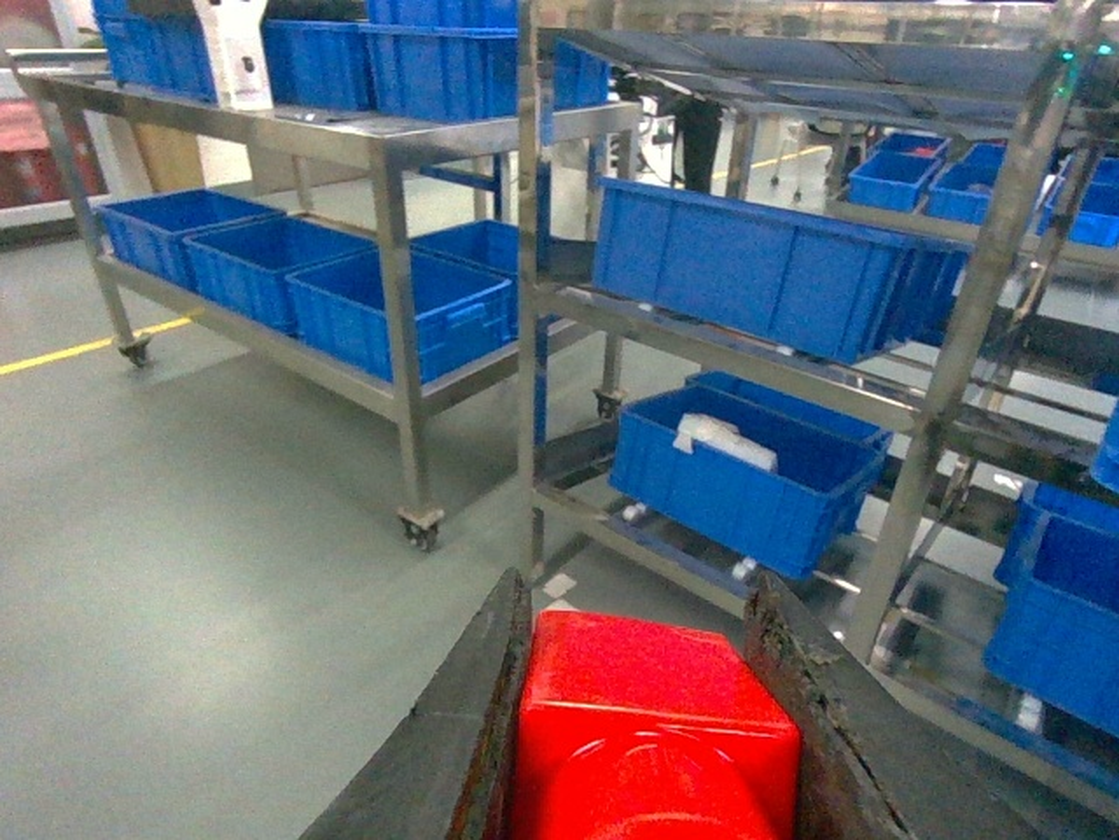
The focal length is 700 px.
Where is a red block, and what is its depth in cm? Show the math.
Location: (658, 728)
Edges: (520, 722), (799, 745)
Size in the image = √((799 - 520)² + (745 - 722)²) = 280 px
True size ≈ 3.1 cm
Distance from the camera = focal length × true size / size in the image = 700 × 3.1 / 280 = 7.8 cm
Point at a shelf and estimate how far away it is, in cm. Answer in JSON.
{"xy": [979, 298], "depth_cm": 76.7}
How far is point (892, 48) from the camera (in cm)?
76.3
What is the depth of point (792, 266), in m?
0.956
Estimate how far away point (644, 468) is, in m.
1.340
